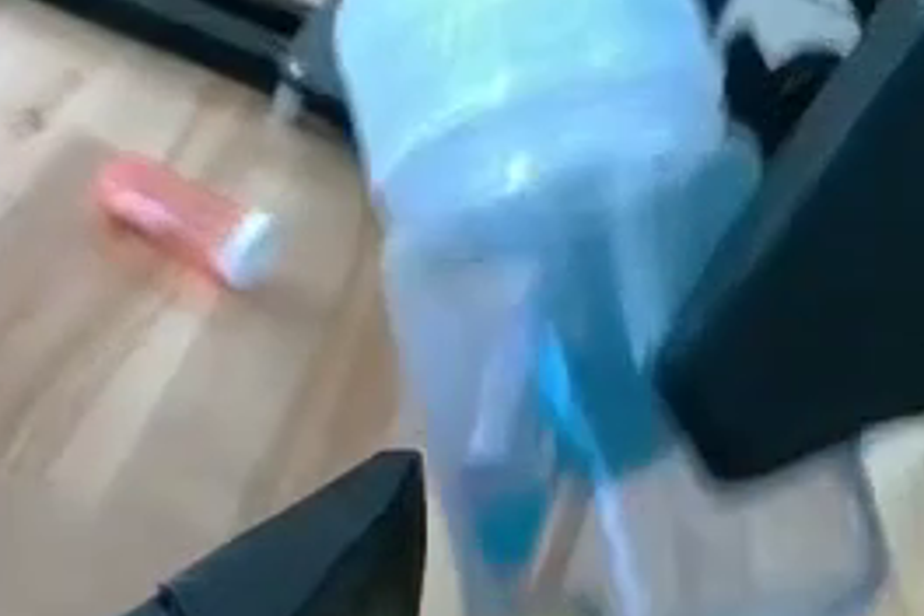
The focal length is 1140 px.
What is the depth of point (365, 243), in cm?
46.0
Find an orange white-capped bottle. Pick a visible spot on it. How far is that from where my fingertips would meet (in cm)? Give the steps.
Where the fingertips would meet: pixel (707, 512), depth ≈ 11.0 cm
Orange white-capped bottle: pixel (201, 229), depth ≈ 40.5 cm
Forward = object depth - fingertip depth = 40.5 - 11.0 = 29.5 cm
Right of the fingertips ≈ -15.4 cm
Down from the fingertips ≈ -4.9 cm
Distance = sqrt(forward^2 + right^2 + down^2) = sqrt(29.5^2 + (-15.4)^2 + (-4.9)^2) = 33.6 cm
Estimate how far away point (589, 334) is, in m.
0.095
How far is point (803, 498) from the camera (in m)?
0.096
